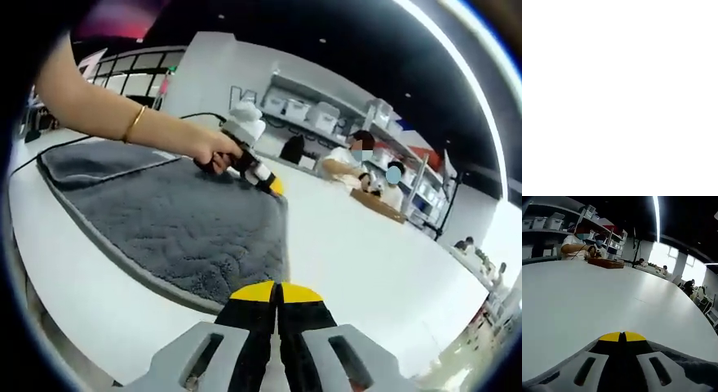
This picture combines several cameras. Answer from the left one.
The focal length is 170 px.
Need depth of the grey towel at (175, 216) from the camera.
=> Approx. 15.5 cm
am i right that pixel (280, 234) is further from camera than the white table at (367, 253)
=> No
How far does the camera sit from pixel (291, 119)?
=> Approx. 219.8 cm
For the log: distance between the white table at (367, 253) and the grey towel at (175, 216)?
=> Approx. 28.5 cm
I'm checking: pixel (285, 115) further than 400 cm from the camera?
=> No
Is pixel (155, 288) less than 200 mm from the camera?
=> Yes
